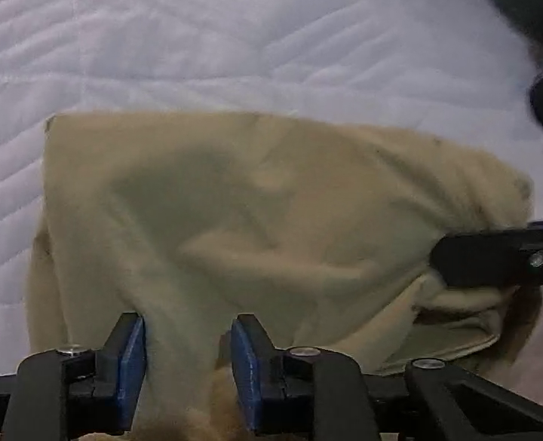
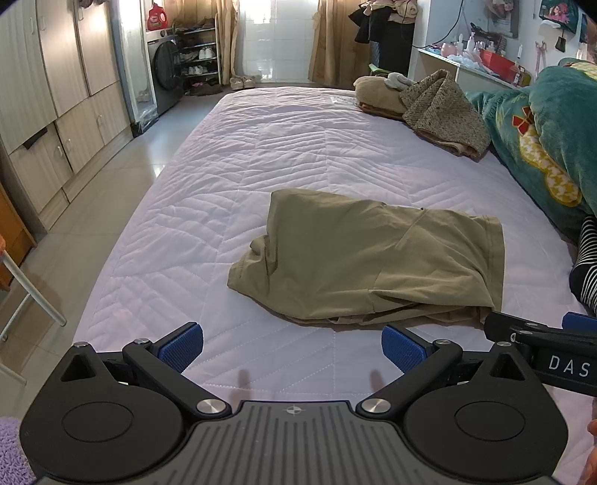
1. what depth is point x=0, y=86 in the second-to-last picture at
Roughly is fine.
~268 mm
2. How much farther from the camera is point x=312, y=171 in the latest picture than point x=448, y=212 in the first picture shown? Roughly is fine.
270 mm
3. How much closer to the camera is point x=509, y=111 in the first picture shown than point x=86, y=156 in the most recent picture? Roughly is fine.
806 mm
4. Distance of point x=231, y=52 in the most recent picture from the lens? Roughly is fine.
~2341 mm
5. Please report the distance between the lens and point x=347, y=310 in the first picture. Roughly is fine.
~155 mm
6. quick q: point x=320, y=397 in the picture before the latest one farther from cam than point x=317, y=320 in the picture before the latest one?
no
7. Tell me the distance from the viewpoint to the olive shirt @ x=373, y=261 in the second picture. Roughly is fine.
~275 mm
